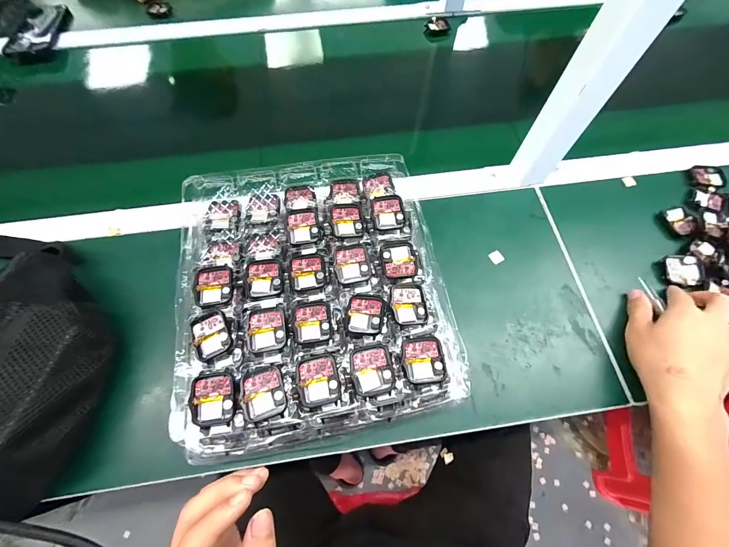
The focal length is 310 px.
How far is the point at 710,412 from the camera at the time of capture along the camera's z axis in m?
0.288

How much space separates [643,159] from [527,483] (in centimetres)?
55.1

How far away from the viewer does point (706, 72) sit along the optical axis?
124.7cm

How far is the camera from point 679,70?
130.6 centimetres

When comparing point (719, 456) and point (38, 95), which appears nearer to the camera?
point (719, 456)

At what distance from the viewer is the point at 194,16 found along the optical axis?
0.736 m

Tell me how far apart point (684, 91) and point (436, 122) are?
55.04 inches

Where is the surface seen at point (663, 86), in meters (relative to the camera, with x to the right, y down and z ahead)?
(1.308, -0.819, 1.369)

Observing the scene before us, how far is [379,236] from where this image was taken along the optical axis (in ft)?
1.170

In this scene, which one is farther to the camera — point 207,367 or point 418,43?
point 418,43

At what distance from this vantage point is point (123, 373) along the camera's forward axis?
1.137 feet

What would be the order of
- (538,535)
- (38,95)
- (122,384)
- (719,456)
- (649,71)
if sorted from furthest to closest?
(649,71) > (538,535) > (38,95) > (122,384) > (719,456)

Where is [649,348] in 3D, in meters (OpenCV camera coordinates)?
(0.295, 0.078, 0.324)

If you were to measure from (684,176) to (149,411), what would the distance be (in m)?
0.797

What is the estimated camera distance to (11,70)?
2.013ft

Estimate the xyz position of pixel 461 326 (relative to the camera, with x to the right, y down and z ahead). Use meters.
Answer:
(0.117, 0.064, 0.377)

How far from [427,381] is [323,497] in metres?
0.392

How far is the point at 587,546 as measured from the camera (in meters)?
0.870

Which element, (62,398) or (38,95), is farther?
(38,95)

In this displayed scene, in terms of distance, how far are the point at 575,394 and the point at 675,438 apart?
0.264 ft

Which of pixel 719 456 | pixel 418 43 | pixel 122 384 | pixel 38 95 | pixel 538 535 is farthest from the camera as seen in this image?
pixel 538 535

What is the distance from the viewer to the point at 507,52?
0.604 meters

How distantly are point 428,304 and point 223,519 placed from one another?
238mm
